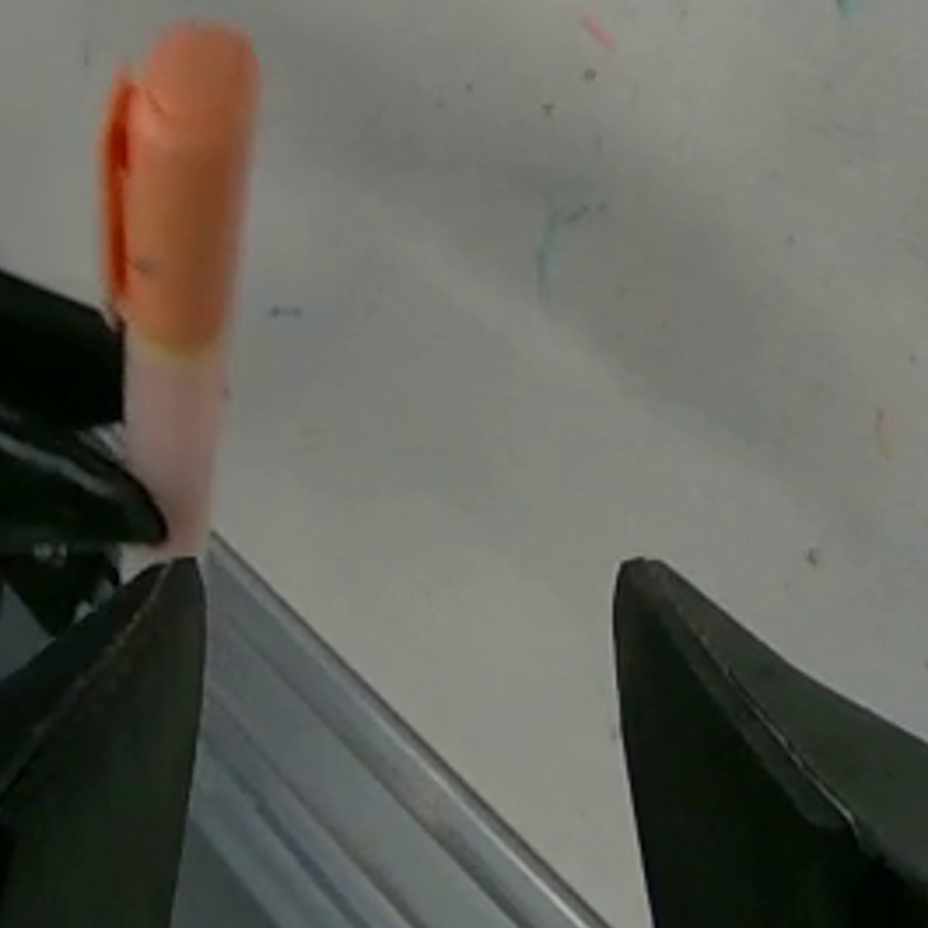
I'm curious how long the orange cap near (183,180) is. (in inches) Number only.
1.6
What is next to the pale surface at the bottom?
A grey, grooved metal rail.
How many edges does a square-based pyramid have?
A square-based pyramid has eight edges.
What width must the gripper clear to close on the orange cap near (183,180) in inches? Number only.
0.7
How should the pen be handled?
Grip it gently around the barrel rather than by the cap, so the cap doesn't pull off.
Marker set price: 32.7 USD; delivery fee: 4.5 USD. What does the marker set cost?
The marker set costs 32.7 USD.
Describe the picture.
A pen or marker with an orange cap is held by black gripper fingers at the left, above a pale, marked surface with a grey metal rail, while two dark gripper jaws reach in from the bottom.
